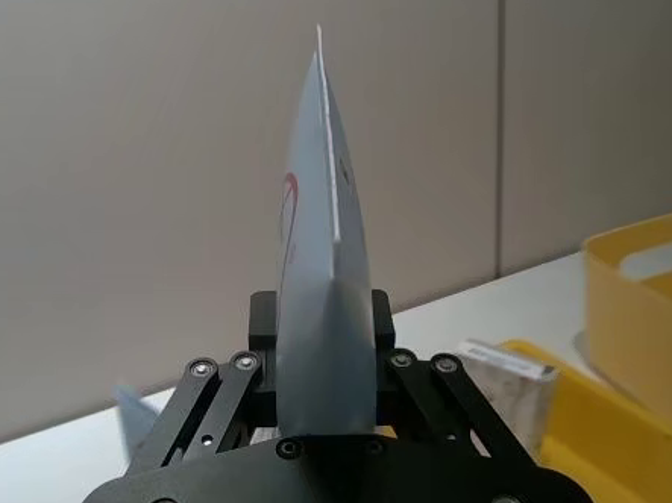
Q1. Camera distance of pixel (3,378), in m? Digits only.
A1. 0.472

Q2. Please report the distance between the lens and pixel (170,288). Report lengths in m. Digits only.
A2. 0.527

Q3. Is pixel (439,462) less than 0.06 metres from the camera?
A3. nope

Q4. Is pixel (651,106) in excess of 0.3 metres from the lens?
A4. yep

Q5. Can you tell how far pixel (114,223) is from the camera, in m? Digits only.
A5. 0.477

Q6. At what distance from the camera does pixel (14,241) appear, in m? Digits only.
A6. 0.440

